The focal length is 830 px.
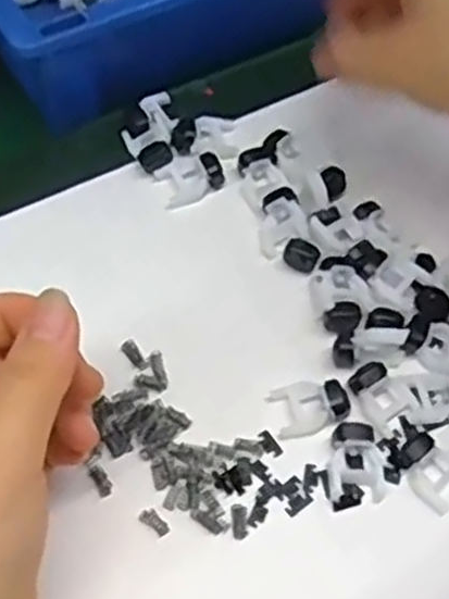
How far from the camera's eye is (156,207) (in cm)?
40.6

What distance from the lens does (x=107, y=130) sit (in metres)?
0.419

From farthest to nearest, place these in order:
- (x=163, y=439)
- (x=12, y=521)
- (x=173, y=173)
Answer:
1. (x=173, y=173)
2. (x=163, y=439)
3. (x=12, y=521)

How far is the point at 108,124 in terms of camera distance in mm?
420

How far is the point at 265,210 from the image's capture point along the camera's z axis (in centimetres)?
39.4

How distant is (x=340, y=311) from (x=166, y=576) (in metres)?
0.136

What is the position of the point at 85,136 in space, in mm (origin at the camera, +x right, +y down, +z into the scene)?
(-70, -80, 420)

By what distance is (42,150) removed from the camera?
0.423m

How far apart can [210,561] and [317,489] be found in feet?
0.171

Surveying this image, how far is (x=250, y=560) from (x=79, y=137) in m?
0.227

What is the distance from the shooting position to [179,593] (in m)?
0.298

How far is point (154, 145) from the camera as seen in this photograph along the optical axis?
0.404 metres

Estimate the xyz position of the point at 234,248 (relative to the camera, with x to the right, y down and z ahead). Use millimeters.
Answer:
(4, -23, 394)

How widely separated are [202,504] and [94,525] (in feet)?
0.140

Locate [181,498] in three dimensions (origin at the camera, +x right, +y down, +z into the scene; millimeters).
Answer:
(-17, 78, 315)

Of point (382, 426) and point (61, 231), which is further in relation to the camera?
point (61, 231)

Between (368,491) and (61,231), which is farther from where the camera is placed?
(61,231)

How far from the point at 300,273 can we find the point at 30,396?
0.574 ft

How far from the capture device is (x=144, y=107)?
1.400 ft

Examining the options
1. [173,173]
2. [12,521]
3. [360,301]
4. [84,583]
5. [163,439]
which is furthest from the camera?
[173,173]

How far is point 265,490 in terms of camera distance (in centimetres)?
32.2

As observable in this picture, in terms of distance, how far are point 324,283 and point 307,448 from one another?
77 mm
